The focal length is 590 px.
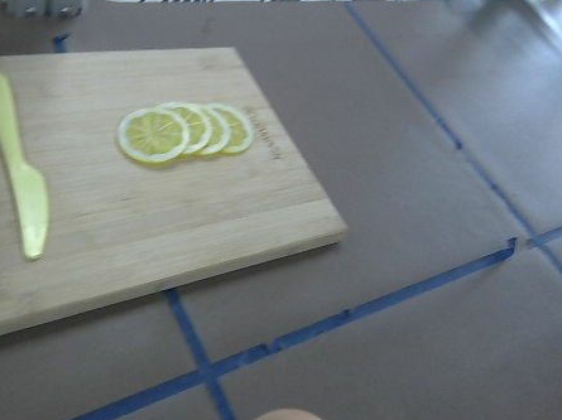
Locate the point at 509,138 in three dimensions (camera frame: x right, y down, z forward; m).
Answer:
(0.282, -0.089, 0.741)

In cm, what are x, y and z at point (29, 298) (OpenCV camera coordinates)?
(-15.7, 5.6, 36.2)

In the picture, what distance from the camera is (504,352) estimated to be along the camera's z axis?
0.51 m

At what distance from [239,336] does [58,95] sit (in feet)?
0.81

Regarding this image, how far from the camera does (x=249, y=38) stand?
664mm

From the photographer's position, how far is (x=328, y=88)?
661mm

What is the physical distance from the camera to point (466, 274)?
21.84 inches

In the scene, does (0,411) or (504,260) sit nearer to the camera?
(0,411)

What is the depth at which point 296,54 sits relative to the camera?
678 mm

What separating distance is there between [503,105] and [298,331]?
0.50 meters

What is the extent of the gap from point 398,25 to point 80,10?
0.44 m

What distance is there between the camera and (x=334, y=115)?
2.080ft

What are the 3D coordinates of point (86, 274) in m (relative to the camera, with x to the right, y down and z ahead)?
(-0.130, 0.043, 0.388)

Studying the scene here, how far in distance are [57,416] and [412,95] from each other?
54.5 centimetres

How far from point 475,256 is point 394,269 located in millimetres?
101

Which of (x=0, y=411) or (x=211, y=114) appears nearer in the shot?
(x=0, y=411)

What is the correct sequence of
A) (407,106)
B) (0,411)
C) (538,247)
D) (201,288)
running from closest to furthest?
(0,411) → (201,288) → (538,247) → (407,106)

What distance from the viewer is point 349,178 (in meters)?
0.58

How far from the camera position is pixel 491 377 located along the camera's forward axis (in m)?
0.49

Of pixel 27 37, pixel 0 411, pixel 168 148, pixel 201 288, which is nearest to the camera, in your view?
pixel 0 411

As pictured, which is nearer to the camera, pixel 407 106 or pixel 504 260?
pixel 504 260

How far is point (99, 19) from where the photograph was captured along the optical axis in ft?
1.91

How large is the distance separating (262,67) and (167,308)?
325 millimetres
